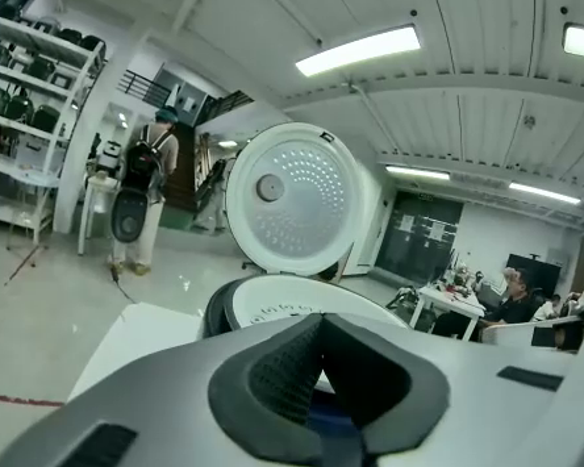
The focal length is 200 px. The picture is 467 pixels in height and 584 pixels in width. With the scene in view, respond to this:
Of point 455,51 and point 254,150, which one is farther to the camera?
point 455,51

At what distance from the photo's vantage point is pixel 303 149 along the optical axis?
1.063ft

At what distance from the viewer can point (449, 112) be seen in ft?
5.66

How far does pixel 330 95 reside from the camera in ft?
7.54

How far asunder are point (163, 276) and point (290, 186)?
220.6 centimetres

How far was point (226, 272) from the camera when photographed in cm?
258.5

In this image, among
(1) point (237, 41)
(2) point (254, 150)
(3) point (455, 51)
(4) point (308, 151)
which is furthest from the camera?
(1) point (237, 41)

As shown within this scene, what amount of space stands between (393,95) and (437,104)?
1.994 ft

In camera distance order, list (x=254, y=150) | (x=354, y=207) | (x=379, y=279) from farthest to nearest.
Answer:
(x=379, y=279) → (x=354, y=207) → (x=254, y=150)

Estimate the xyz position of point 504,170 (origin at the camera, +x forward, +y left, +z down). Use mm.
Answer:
(2037, -3400, -970)

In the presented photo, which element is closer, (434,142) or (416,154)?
(434,142)

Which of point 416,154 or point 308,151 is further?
point 416,154

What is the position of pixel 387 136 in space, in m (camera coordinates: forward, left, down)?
(2.892, -1.597, -1.661)

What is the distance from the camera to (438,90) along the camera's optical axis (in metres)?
1.34

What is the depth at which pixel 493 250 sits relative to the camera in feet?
9.60

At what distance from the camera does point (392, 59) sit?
4.644 ft

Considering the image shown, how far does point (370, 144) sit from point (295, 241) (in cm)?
388.8

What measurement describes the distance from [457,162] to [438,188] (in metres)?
1.09

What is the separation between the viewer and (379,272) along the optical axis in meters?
4.46

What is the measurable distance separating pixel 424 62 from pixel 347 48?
0.86 m

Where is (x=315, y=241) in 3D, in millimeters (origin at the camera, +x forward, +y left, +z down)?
(371, -43, 15)

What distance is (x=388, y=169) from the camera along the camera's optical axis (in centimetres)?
327.0

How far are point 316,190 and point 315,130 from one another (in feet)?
0.35
